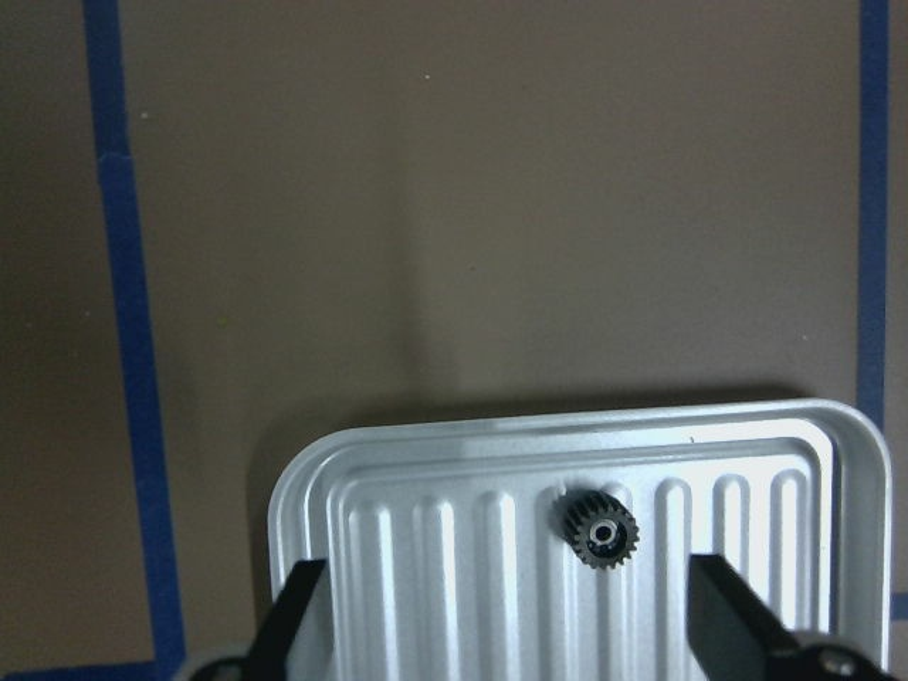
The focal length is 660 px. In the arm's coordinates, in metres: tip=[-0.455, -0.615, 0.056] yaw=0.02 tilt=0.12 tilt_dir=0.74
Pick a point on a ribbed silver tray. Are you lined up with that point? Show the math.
Ribbed silver tray: pixel (427, 539)
Where the gripper would land: (478, 513)
Gap right in the picture ~ -0.017 m
Gap up in the picture ~ -0.009 m
Picture right, in the arm's axes = (cos(yaw), sin(yaw)) = (cos(0.02), sin(0.02)) = (1.000, 0.020)
Picture up, in the arm's axes = (-sin(yaw), cos(yaw)) = (-0.020, 1.000)
Move = gap right * picture right + gap up * picture up = -0.017 * (1.000, 0.020) + (-0.009) * (-0.020, 1.000) = (-0.017, -0.009) m
Goal = tip + move = (-0.455, -0.615) + (-0.017, -0.009) = (-0.472, -0.624) m
Distance to move = sqrt((-0.017)**2 + (-0.009)**2) = 0.019 m
Lined up (within 0.02 m)? 0.019 < 0.02, so yes
